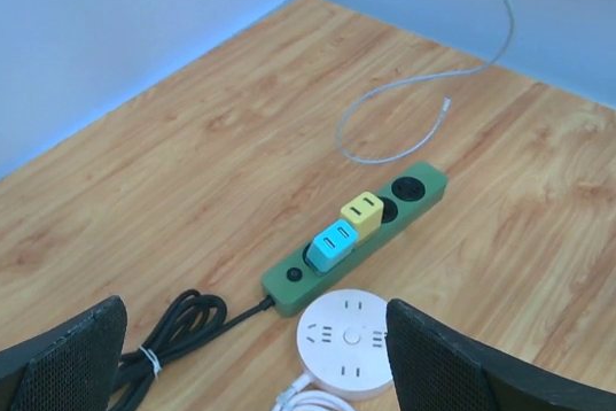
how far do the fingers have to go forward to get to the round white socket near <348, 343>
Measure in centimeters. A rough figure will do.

about 12 cm

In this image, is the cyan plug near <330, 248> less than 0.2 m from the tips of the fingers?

no

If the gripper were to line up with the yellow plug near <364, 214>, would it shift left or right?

right

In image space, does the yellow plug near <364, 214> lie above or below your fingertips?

above

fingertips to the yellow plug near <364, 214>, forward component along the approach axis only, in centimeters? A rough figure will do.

about 22 cm

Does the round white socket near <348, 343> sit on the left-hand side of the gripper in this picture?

no

